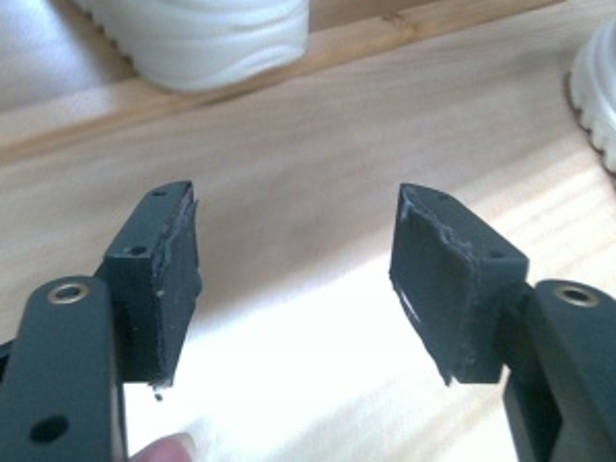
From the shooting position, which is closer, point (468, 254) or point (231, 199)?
point (468, 254)

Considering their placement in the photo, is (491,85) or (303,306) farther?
(491,85)

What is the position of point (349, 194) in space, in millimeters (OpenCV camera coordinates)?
(17, -16, 196)

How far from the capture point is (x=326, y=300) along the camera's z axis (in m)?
0.164

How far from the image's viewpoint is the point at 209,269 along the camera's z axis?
0.163m

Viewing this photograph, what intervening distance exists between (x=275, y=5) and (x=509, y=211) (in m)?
0.134

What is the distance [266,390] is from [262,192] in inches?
3.20

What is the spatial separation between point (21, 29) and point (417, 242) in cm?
23.5

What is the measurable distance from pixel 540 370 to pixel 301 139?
6.15 inches

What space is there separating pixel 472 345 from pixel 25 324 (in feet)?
0.253

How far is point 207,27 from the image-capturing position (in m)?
0.170

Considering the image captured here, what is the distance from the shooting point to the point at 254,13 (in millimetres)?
172

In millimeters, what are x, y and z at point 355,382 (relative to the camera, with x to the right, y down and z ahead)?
(15, 50, 149)

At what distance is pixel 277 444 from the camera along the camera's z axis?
5.26 inches

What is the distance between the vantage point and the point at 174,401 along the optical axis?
13.5cm

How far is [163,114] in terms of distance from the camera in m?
0.203

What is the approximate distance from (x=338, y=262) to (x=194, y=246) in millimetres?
76

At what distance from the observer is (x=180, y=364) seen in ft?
0.464

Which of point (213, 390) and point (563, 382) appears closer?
point (563, 382)

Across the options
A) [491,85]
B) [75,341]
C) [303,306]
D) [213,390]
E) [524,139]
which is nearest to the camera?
[75,341]

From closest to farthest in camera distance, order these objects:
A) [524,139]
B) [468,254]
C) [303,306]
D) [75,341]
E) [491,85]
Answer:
[75,341], [468,254], [303,306], [524,139], [491,85]

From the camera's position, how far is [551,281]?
80 mm

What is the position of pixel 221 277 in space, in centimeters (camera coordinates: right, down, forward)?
(-3.2, 1.7, 16.2)
